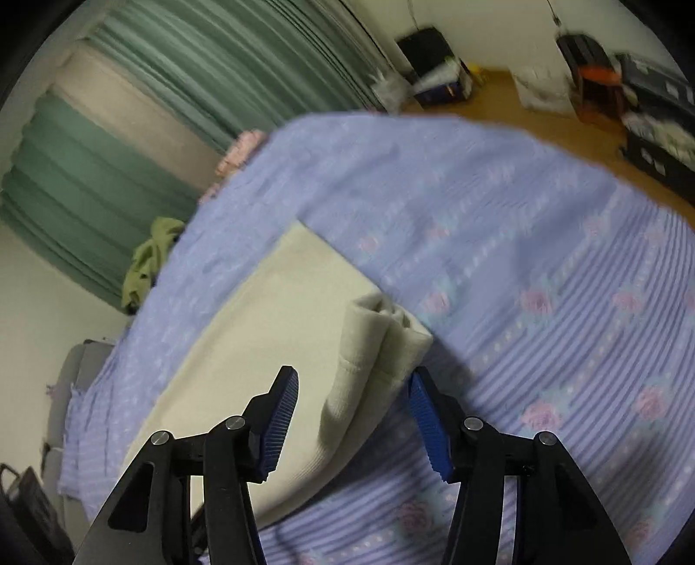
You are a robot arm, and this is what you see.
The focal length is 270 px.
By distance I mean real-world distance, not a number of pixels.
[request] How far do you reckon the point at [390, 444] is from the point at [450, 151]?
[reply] 27.9 centimetres.
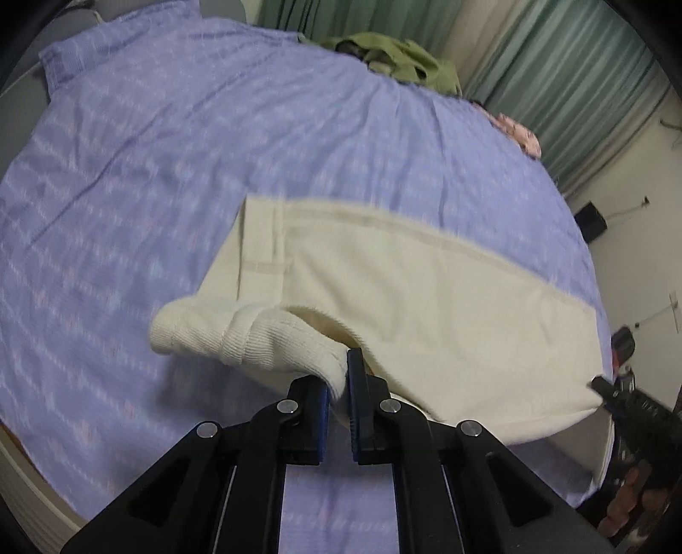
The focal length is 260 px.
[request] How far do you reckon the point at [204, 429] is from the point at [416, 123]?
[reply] 69.3 centimetres.
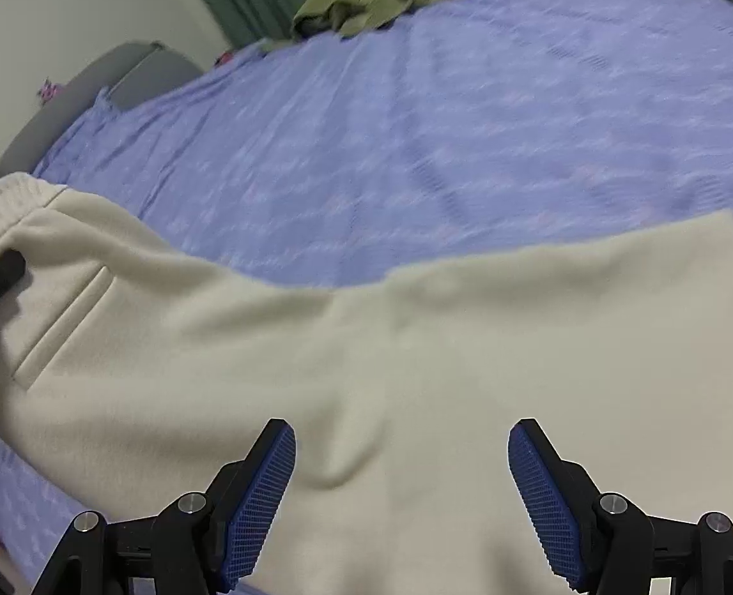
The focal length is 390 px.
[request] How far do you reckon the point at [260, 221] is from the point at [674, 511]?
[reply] 49.1 centimetres.
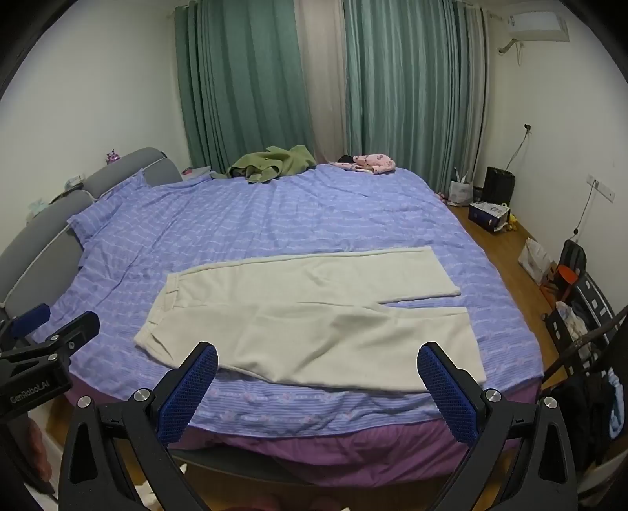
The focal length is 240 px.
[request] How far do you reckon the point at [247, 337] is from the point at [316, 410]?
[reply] 23.5 centimetres.
